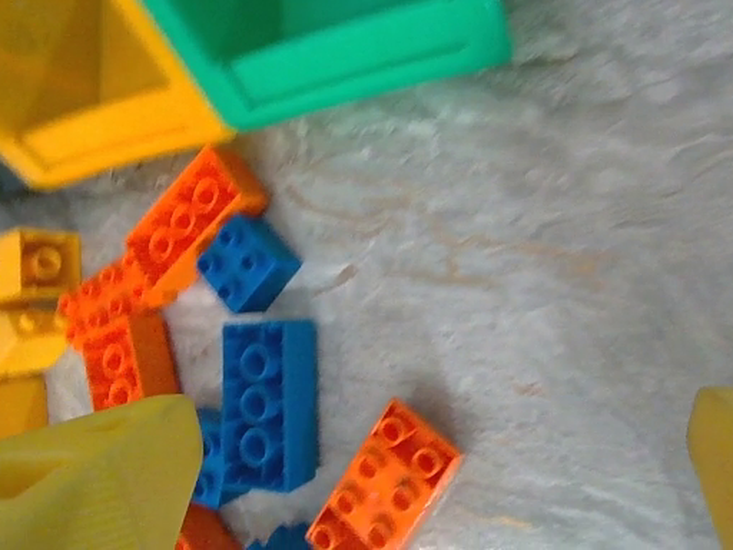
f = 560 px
1. So the gripper opens to 0.02 metres. Is the blue lego @ (246, 264) too wide for it?
(a) Yes
(b) No
a
2. Picture-wise, is the blue lego @ (246, 264) up or down from the orange-yellow bin @ (85, 88)?
(a) up
(b) down
b
3. right or left: where does the orange-yellow bin @ (85, 88) have to go to get to the blue lego @ (246, 264)?
(a) right
(b) left
a
4. To reach the orange-yellow bin @ (85, 88), which way would the green container @ (285, 13) need to slide across the image, right or left?
(a) left
(b) right
a
